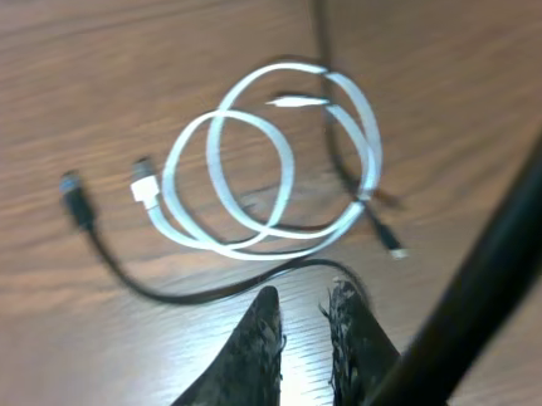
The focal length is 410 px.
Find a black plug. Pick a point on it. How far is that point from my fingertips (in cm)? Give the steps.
Where the fingertips would meet: pixel (295, 327), depth: about 9.5 cm
Black plug: pixel (76, 200), depth: about 30.4 cm
Ahead = object depth - fingertip depth = 30.4 - 9.5 = 20.9 cm
Right of the fingertips: about -16.5 cm
Down from the fingertips: about -1.8 cm
Total distance = sqrt(ahead^2 + right^2 + down^2) = sqrt(20.9^2 + (-16.5)^2 + (-1.8)^2) = 26.7 cm
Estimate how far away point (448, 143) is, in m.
0.297
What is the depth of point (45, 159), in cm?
30.4
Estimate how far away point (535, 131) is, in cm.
29.5
